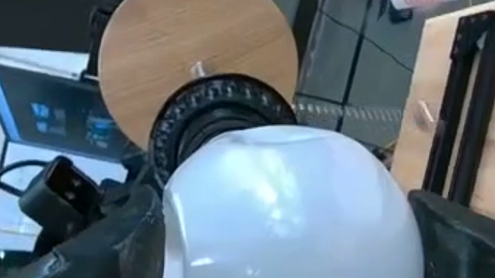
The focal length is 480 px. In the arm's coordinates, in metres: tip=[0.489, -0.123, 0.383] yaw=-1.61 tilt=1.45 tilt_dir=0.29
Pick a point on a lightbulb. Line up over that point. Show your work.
Lightbulb: at (280, 252)
Spot straight below the gripper: right of the image
Gap right in the image ≈ 0.004 m
Gap up in the image ≈ -0.015 m
Image right, in the arm's axes = (cos(yaw), sin(yaw)) = (cos(-1.61), sin(-1.61)) = (-0.039, -0.999)
Image up, in the arm's axes = (-sin(yaw), cos(yaw)) = (0.999, -0.039)
Move = gap right · image right + gap up · image up = 0.004 · (-0.039, -0.999) + (-0.015) · (0.999, -0.039) = (-0.015, -0.003) m
Target = tip + move = (0.489, -0.123) + (-0.015, -0.003) = (0.474, -0.126) m
Distance to move = √((-0.015)² + (-0.003)²) = 0.015 m
Lined up to begin with (within 0.02 m)? 0.015 < 0.02, so yes
